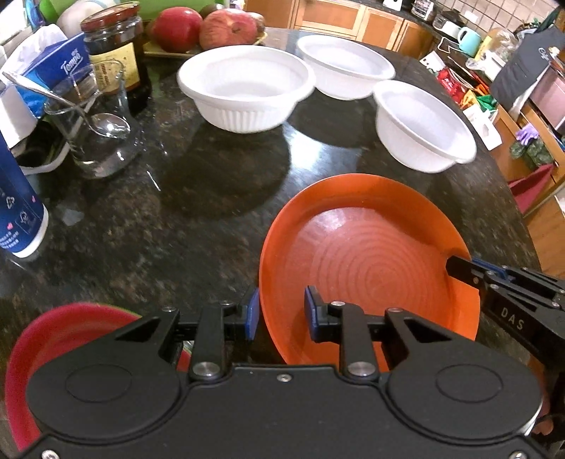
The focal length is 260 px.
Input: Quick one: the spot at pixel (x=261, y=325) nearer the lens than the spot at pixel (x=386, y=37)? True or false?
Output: true
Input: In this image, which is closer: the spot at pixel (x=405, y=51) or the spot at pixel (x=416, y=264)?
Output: The spot at pixel (x=416, y=264), by the look of it.
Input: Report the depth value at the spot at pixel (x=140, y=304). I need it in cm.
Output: Looks like 16.3 cm.
